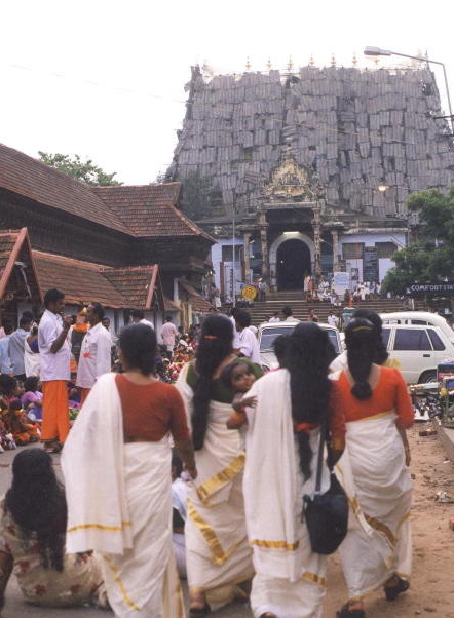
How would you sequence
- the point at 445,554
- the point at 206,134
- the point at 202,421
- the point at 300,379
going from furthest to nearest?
the point at 206,134 → the point at 445,554 → the point at 202,421 → the point at 300,379

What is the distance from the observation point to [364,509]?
16.8 ft

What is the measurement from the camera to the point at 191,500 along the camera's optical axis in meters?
5.26

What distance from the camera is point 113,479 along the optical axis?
4097 mm

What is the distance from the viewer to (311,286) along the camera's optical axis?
160 feet

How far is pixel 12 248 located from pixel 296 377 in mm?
12370

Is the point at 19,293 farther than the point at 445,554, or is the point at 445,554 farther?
the point at 19,293

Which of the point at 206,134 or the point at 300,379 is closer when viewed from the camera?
the point at 300,379

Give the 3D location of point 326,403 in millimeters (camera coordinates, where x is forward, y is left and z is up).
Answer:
(4352, -501, -480)

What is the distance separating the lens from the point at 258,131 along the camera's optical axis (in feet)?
239

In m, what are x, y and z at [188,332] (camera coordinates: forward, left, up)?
(29.89, 1.34, -0.80)

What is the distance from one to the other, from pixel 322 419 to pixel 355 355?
2.97 ft

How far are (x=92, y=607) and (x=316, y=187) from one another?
171 ft

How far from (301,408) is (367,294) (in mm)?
43440

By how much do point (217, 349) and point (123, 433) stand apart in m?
1.14

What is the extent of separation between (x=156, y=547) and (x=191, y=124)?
71.7m

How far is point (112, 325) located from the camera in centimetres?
2392

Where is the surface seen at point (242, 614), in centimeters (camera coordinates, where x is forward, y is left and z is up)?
(503, -9, -179)

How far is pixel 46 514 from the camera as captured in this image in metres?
4.68

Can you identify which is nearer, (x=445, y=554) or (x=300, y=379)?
(x=300, y=379)

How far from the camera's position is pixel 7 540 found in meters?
4.76

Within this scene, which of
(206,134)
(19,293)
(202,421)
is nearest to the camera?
(202,421)

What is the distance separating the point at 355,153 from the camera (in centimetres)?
7126
